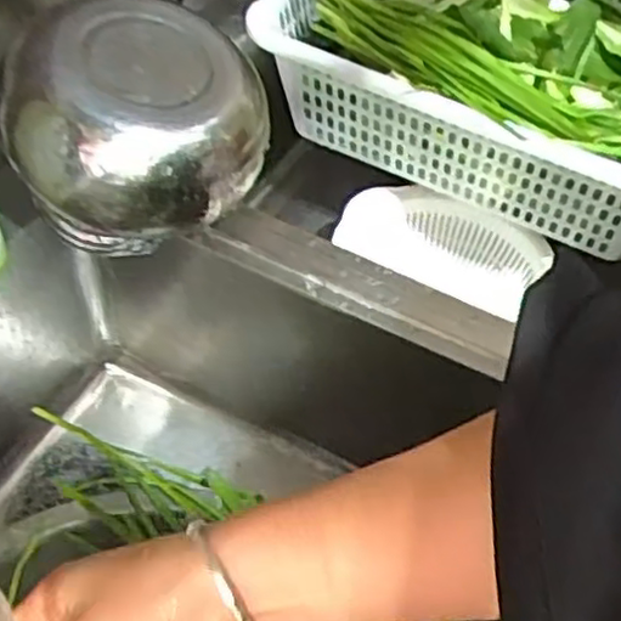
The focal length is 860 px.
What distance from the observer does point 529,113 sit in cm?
71.0

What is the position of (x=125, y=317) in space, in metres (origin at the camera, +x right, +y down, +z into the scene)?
(-0.159, 0.006, 0.752)

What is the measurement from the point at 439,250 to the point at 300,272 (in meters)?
0.34

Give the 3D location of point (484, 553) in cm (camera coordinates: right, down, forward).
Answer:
(7.1, 9.9, 34.5)

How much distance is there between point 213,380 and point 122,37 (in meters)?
0.29

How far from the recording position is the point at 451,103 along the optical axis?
71.6 cm

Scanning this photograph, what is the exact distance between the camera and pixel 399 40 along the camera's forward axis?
75.8 centimetres

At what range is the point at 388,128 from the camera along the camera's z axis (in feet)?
2.61

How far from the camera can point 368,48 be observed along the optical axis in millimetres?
765

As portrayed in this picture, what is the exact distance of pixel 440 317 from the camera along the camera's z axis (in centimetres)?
56.8

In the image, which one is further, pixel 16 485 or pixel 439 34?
pixel 439 34

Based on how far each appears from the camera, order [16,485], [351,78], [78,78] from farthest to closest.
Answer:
[351,78]
[16,485]
[78,78]

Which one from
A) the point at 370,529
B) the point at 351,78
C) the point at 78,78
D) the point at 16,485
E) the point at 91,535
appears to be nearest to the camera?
the point at 370,529

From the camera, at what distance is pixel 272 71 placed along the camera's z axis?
2.632ft

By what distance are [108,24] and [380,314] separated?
0.25 m

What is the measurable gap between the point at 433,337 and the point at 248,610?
0.25 meters

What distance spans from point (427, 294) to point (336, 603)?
26.9cm

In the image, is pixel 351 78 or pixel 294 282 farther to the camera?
pixel 351 78

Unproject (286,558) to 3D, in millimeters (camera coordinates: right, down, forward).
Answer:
(-10, 103, 357)

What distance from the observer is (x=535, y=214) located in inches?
31.00

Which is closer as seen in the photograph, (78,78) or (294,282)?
(78,78)

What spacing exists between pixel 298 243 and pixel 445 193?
27.7 cm

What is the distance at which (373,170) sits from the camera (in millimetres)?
866
